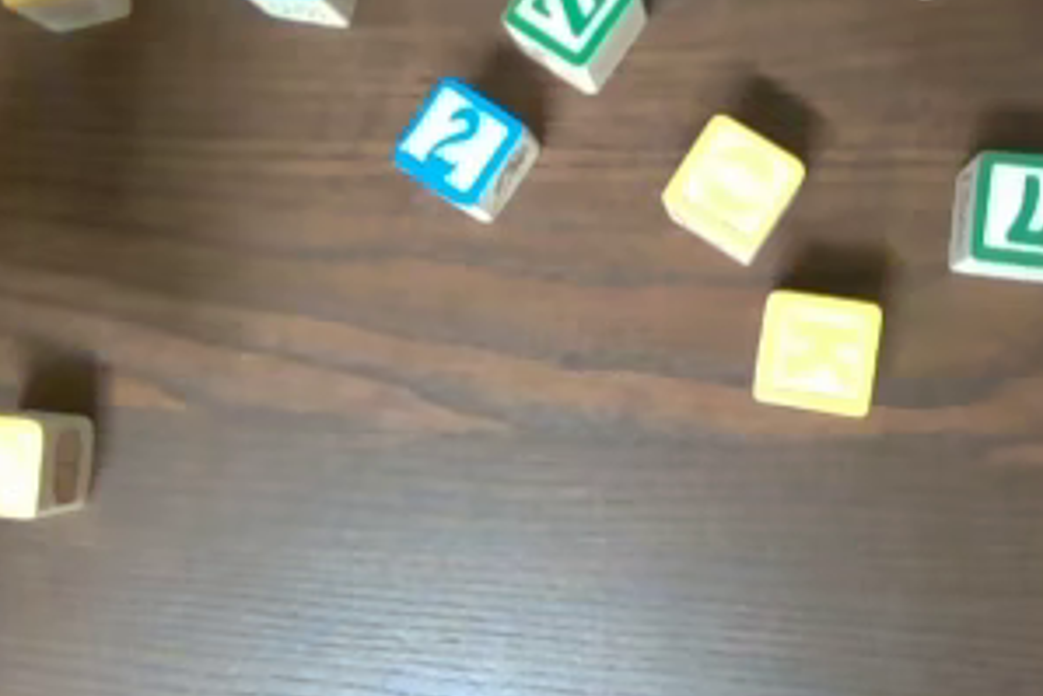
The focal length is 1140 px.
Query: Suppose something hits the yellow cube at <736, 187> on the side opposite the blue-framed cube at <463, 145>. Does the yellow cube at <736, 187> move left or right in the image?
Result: left
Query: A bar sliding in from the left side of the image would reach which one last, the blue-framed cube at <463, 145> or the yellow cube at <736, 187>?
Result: the yellow cube
